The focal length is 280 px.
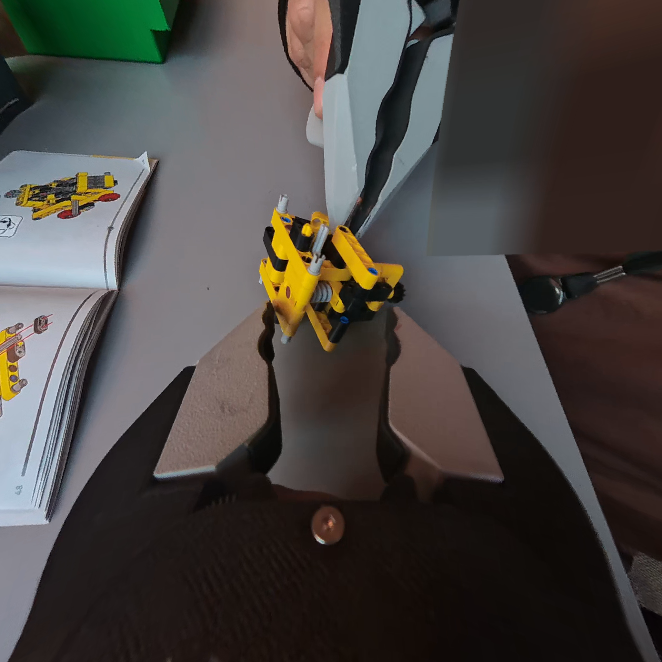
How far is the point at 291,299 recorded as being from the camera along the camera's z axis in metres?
0.133

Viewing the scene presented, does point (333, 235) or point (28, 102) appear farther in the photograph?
point (28, 102)

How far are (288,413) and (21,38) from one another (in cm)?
39.5

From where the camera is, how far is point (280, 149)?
0.235 metres

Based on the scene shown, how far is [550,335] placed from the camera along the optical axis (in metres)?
0.228

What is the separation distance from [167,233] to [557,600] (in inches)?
9.36

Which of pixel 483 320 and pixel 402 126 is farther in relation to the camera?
pixel 483 320

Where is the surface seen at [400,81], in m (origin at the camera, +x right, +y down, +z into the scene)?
(0.033, -0.121, 0.134)

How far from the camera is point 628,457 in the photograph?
0.612ft

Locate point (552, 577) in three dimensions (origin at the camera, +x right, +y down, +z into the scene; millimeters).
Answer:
(37, 41, 46)

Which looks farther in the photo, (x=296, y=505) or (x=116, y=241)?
(x=116, y=241)

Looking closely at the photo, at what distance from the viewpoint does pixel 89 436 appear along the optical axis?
141 mm

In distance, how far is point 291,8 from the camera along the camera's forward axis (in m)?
0.138

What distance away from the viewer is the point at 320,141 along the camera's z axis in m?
0.155

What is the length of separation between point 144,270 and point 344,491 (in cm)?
18.0

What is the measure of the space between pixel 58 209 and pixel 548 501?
27.2cm

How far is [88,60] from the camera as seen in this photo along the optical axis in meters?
0.257
